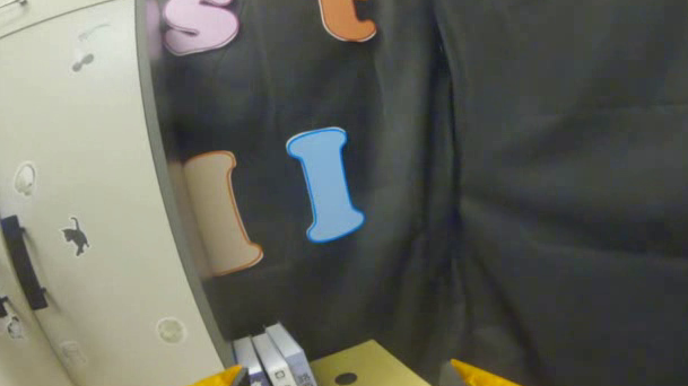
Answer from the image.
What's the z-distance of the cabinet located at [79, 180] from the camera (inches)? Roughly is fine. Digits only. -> 16
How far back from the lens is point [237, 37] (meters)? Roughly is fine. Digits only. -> 0.80
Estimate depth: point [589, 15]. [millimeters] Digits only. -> 564
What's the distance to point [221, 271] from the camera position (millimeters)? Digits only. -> 782
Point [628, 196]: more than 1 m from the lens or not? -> No.
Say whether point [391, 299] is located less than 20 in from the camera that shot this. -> No.
